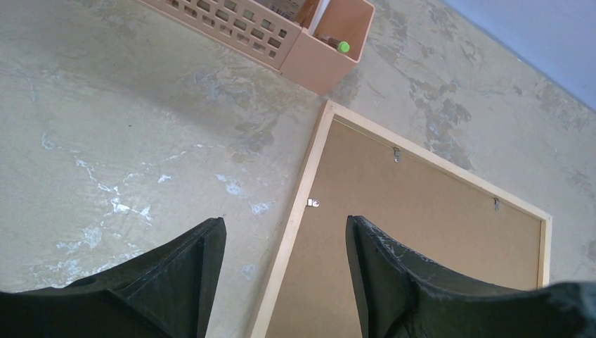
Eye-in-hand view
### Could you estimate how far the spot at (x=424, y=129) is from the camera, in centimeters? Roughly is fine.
It's 46 centimeters away.

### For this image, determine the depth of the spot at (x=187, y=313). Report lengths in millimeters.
99 millimeters, roughly.

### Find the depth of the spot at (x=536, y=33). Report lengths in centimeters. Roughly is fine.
Looks like 56 centimeters.

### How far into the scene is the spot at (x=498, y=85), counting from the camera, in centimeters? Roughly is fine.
Looks like 54 centimeters.

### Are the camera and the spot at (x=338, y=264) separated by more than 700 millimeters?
no

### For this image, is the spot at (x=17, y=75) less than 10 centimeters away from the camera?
no

